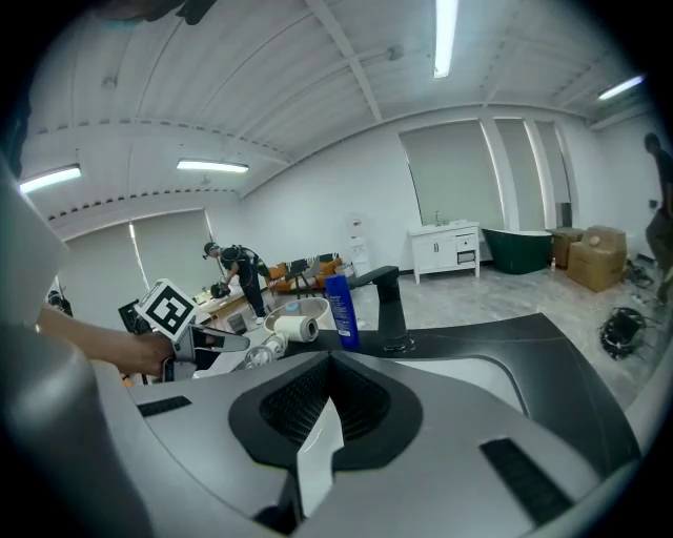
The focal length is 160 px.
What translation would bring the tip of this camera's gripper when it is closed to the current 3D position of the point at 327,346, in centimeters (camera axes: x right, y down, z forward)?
(-1.3, 13.2, 27.1)

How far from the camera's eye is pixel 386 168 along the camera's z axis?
219.4cm

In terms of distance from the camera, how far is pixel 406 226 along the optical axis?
2363 millimetres

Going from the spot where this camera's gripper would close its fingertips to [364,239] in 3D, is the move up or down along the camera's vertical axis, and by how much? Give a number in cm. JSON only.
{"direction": "up", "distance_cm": 58.6}

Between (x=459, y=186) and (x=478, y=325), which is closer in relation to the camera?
(x=478, y=325)

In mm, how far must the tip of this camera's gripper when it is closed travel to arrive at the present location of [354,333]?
243

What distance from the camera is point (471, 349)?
0.755 ft

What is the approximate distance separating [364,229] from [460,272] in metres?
1.68

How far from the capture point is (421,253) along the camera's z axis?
6.626 feet

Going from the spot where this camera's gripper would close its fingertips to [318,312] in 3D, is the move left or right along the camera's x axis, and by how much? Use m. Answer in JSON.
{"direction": "left", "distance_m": 0.164}

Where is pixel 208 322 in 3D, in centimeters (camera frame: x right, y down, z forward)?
(-250.7, 97.9, 256.9)

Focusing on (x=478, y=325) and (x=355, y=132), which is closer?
(x=478, y=325)

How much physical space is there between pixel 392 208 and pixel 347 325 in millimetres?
2496

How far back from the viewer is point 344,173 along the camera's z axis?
246.0cm

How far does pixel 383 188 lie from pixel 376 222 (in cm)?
55.9

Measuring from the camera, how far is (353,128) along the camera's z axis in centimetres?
198.1

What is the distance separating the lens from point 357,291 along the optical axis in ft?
8.20

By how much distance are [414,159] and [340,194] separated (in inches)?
53.80

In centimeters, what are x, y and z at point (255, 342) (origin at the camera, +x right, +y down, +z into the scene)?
(-96.3, 83.1, 169.0)

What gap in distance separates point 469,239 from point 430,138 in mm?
1683

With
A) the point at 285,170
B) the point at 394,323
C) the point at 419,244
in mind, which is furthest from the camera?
the point at 285,170

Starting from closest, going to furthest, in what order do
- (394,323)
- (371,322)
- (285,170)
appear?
1. (394,323)
2. (371,322)
3. (285,170)

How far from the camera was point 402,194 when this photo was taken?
223.7 cm

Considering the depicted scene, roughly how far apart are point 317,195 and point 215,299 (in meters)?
2.86

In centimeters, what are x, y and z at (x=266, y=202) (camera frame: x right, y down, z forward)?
(-153.6, -157.1, 319.9)

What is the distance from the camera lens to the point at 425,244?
1.96m
